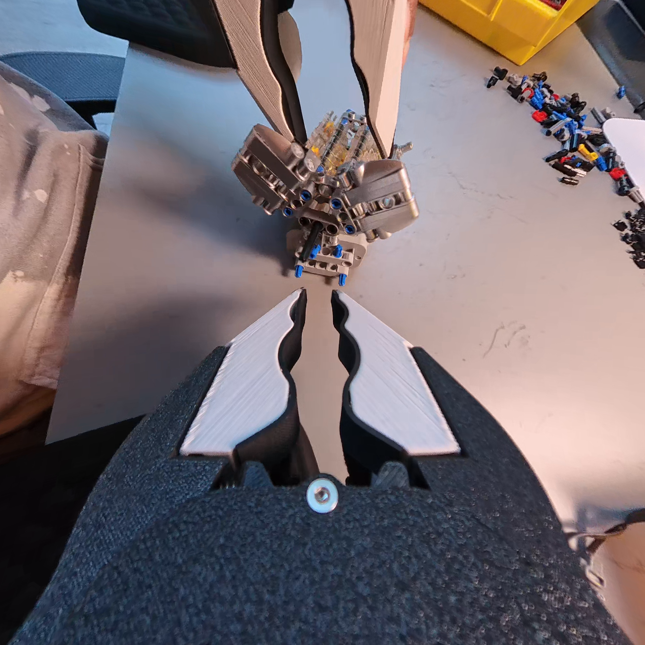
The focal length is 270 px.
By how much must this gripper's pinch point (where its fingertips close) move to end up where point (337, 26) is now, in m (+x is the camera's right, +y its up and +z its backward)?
(0.018, 0.335, -0.166)

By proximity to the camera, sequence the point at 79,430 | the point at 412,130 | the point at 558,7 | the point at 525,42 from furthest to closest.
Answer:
the point at 558,7 > the point at 525,42 > the point at 412,130 > the point at 79,430

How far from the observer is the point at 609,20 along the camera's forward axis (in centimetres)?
40.5

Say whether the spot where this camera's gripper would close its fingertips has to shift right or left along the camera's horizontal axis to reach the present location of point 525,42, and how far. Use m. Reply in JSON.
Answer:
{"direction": "right", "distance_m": 0.233}

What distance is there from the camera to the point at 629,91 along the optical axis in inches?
13.54

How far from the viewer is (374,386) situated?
0.081m

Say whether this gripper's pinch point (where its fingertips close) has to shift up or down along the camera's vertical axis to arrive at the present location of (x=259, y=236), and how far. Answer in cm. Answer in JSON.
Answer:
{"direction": "up", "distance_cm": 5.3}

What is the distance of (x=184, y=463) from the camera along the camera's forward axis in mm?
61

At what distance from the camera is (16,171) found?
172 millimetres

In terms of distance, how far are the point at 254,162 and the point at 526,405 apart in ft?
0.753

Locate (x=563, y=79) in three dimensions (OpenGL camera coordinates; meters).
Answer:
(0.299, 0.302, -0.336)

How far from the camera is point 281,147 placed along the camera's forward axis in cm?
12.5

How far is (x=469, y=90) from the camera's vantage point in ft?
1.005

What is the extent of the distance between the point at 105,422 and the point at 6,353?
0.302 ft

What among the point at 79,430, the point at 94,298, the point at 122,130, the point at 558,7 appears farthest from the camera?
the point at 558,7

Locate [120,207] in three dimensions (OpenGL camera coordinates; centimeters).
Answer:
(-15.3, 8.7, -20.5)

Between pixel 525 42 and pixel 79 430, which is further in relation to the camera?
pixel 525 42

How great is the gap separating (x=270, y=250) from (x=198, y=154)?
0.368 ft

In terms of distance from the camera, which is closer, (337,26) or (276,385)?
(276,385)

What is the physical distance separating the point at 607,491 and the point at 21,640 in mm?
274

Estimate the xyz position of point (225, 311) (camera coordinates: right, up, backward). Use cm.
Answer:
(-6.7, 0.7, -18.8)

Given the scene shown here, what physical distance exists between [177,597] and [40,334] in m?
0.228

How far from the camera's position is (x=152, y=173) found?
0.219 m

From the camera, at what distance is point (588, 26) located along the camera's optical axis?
391 mm

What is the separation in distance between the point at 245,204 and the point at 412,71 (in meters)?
0.264

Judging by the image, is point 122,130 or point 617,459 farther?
point 122,130

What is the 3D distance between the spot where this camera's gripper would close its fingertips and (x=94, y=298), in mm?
154
